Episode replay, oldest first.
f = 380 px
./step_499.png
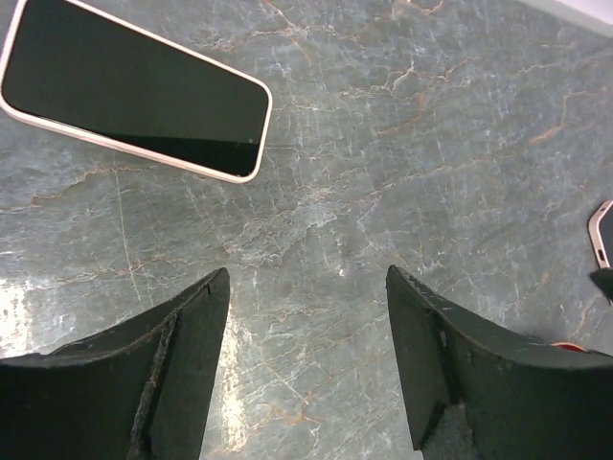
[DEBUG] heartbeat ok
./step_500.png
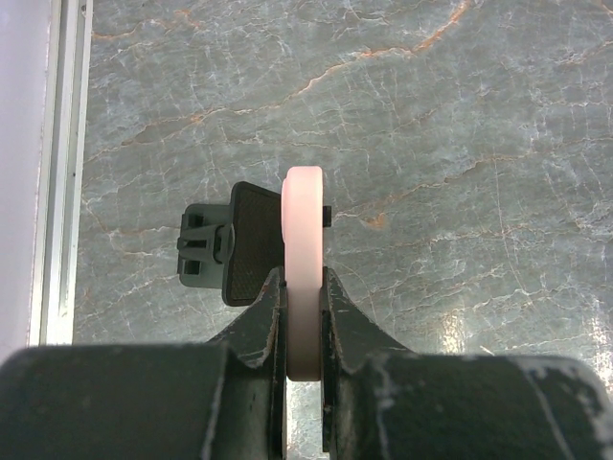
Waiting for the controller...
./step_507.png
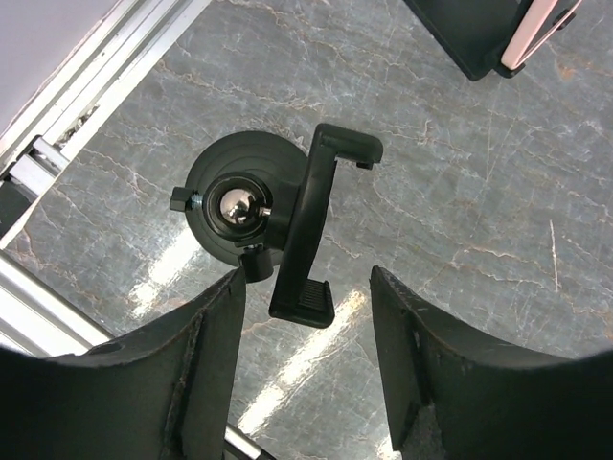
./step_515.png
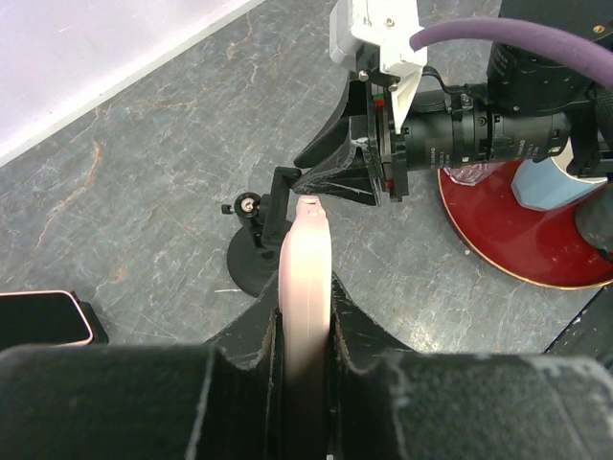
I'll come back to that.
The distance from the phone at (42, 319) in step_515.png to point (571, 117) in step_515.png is 20 in.
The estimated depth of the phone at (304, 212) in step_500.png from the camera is 5 in.
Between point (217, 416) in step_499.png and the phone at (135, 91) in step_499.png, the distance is 9 in.
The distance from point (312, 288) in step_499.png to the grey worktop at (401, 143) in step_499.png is 6 in.
